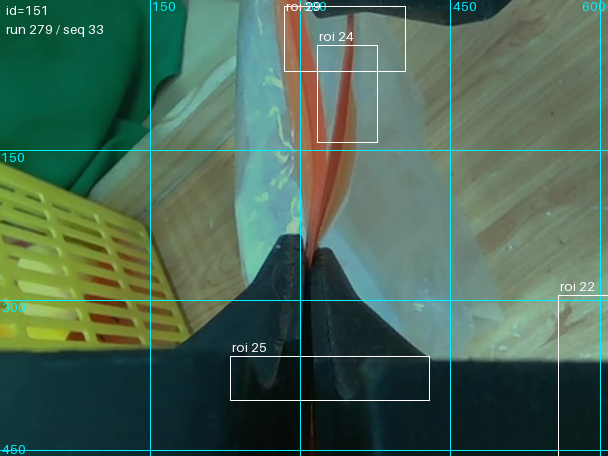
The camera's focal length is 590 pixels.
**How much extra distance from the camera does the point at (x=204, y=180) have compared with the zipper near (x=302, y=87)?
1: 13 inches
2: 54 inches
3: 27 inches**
1

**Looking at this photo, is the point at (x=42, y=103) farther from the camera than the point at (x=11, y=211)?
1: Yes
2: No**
1

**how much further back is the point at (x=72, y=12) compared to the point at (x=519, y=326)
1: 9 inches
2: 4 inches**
2

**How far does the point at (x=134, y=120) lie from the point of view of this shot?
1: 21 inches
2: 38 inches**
1

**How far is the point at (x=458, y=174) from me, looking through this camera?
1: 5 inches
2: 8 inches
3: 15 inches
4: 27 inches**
3

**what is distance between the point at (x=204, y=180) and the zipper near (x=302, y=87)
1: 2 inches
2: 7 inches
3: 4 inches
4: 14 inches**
4

